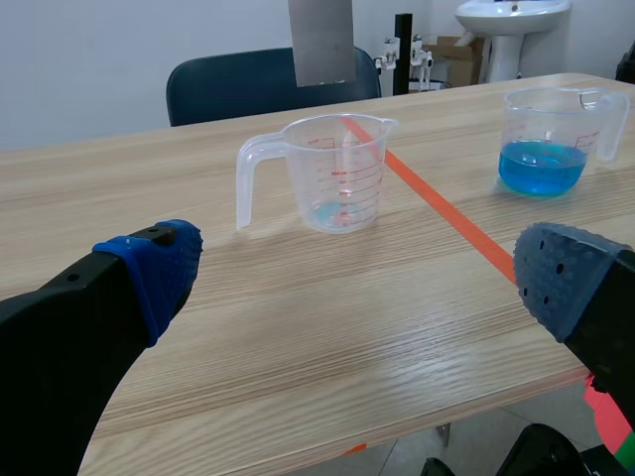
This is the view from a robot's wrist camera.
Need the closer of point x=488, y=85 and the table near x=298, y=327 to the camera.
A. point x=488, y=85
B. the table near x=298, y=327
B
Could you estimate how far point x=427, y=371 is from the camera?
A. 229 millimeters
B. 609 millimeters
C. 373 millimeters
D. 993 millimeters
A
Please compare point x=522, y=265 and point x=559, y=125 and say which is nearer to the camera.
A. point x=559, y=125
B. point x=522, y=265
B
Is the camera closer to point x=193, y=139 than to point x=353, y=225?
A. Yes
B. No
B
